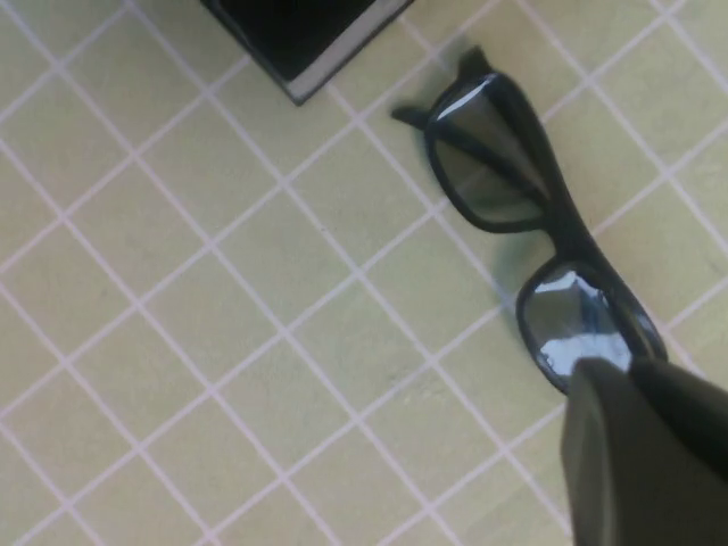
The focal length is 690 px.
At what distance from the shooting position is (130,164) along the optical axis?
0.991ft

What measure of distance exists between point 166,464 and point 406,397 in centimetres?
11.1

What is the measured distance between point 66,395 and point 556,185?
23.0cm

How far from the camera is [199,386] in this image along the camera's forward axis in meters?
0.306

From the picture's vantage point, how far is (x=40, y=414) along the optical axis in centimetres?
31.1

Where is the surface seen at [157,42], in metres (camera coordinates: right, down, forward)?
(-0.088, -0.106, 0.300)

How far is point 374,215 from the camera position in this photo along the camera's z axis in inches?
11.74

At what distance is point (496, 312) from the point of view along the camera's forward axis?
298mm

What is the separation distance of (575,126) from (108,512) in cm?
26.5

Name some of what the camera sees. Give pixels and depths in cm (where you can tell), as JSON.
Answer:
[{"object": "case", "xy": [303, 35], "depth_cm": 27.3}, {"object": "glasses", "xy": [485, 159]}]

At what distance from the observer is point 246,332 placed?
303 millimetres

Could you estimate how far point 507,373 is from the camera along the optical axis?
0.981 feet

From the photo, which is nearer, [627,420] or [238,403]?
[627,420]

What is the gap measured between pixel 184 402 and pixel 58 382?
0.187 feet

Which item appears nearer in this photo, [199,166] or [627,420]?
[627,420]

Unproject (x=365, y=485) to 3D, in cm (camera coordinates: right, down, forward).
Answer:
(0.2, 8.7, 30.5)

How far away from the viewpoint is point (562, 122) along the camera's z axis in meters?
0.293
